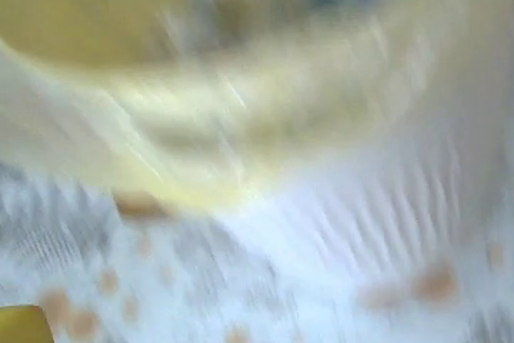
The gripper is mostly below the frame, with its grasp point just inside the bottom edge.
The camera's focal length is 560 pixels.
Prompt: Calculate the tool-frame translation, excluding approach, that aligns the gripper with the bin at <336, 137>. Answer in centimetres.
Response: 0.5 cm right and 2.5 cm down

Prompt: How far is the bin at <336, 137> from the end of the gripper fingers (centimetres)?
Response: 12.2 cm

